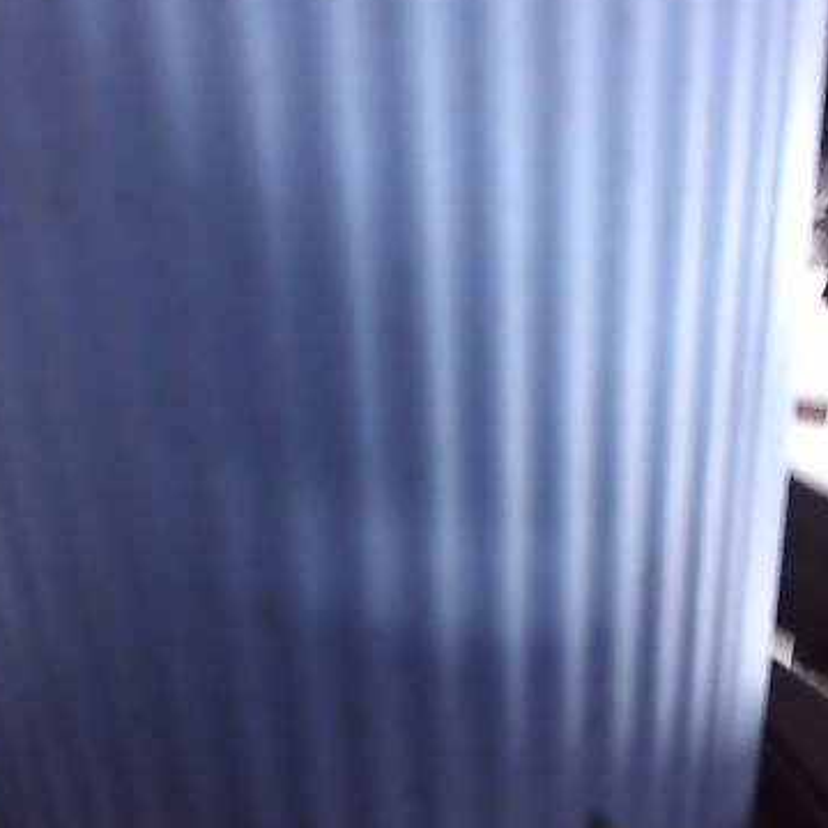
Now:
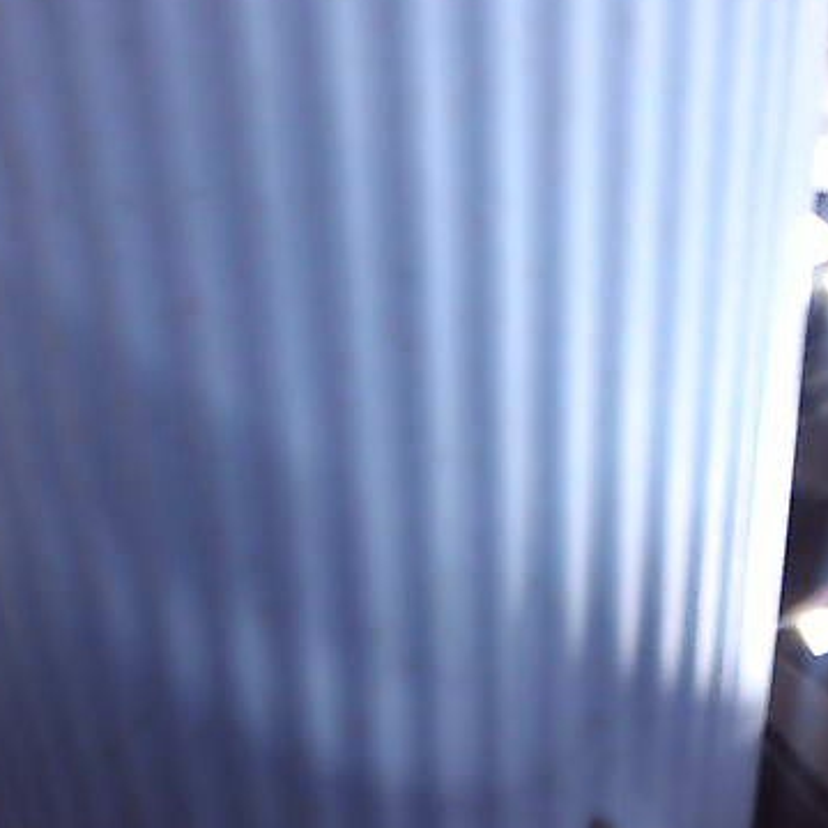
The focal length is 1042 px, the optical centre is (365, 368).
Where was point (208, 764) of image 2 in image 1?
moved
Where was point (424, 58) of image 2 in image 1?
moved
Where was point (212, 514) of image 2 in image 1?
moved
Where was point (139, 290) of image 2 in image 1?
moved
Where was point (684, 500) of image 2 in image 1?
moved
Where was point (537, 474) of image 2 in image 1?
moved
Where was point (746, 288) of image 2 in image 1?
moved
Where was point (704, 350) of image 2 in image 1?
moved
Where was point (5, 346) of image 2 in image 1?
moved
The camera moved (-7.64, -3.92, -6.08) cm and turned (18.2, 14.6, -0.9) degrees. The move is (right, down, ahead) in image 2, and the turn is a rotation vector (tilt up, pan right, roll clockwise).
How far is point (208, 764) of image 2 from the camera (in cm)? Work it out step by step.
Match in image 1: it moved, so can't triangulate
Depth by eye: about 6.5 cm
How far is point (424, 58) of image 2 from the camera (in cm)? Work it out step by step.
Match in image 1: it moved, so can't triangulate
Depth by eye: about 5.3 cm
